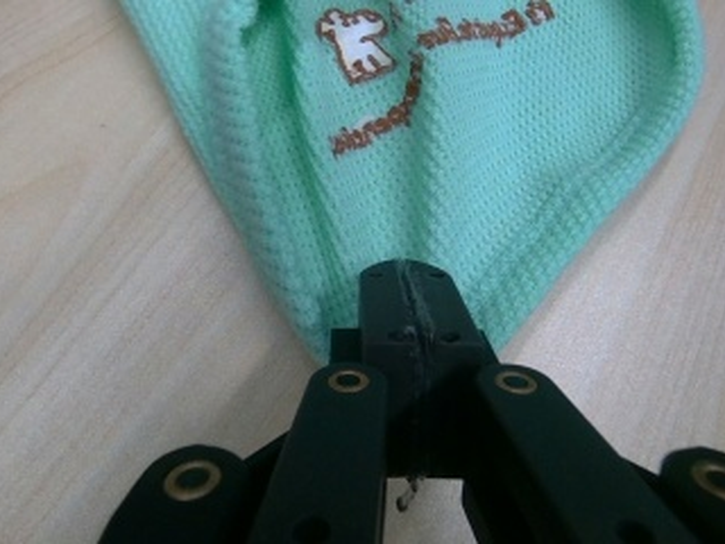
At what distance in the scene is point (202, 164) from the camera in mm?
118

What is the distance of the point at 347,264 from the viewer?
97 mm

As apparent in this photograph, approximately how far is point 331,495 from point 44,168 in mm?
110

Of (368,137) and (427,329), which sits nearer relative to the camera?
(427,329)

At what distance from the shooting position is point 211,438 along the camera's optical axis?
0.103 metres

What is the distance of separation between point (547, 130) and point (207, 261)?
8.7 cm

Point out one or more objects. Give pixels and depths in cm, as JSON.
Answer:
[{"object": "brown printed logo", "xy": [365, 46], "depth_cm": 11.3}]

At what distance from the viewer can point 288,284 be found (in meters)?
0.092

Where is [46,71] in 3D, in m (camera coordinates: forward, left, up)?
(0.125, 0.082, 0.052)

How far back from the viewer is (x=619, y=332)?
120 mm

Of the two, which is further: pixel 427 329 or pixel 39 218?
pixel 39 218

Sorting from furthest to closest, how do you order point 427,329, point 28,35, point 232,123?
point 28,35, point 232,123, point 427,329

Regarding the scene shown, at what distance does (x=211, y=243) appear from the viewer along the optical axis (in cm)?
11.5

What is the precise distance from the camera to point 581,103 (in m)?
0.124

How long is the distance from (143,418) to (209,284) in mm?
32

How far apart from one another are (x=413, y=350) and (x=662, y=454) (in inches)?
3.03

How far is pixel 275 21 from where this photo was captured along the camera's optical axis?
0.116 meters

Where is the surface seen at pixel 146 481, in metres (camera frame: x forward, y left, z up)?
(0.056, 0.025, -0.024)
